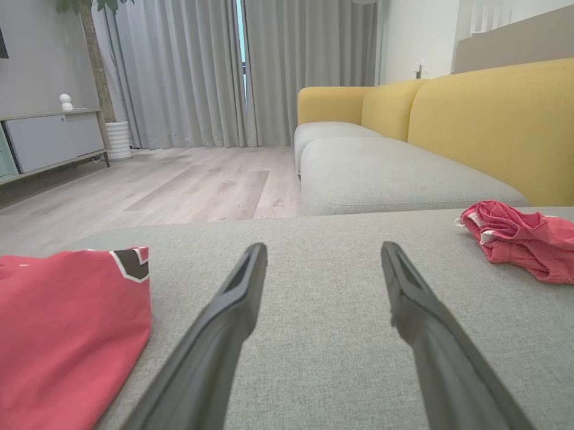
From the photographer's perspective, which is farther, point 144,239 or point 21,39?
point 21,39

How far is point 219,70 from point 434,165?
3.197 meters

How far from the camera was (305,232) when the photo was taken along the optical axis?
421 millimetres

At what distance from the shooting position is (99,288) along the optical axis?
22.4 centimetres

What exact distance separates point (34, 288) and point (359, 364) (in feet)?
0.764

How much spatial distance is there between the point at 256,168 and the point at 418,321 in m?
2.552

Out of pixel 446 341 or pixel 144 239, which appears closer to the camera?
pixel 446 341

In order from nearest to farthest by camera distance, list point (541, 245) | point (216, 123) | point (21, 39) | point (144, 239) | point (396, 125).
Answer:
1. point (541, 245)
2. point (144, 239)
3. point (396, 125)
4. point (21, 39)
5. point (216, 123)

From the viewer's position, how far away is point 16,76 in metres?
2.292

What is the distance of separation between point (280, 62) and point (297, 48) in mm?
243

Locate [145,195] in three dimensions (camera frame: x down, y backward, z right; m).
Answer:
(-0.119, -1.939, -0.876)

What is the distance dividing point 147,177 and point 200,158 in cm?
75.1

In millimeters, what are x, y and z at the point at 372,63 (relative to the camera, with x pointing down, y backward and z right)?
(-1775, -3374, 1003)

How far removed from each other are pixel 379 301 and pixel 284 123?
11.773 ft

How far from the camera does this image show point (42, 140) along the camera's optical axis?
204.7cm

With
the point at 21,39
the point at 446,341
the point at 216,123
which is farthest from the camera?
the point at 216,123

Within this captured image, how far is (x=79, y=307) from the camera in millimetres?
217

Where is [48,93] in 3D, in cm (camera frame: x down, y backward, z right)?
(-99.3, -257.9, -194.2)

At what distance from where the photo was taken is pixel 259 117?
3.629 meters

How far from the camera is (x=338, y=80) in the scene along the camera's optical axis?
344.8cm

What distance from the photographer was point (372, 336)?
228 mm

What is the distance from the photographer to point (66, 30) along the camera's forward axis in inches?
108.97

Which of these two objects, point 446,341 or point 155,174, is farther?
point 155,174
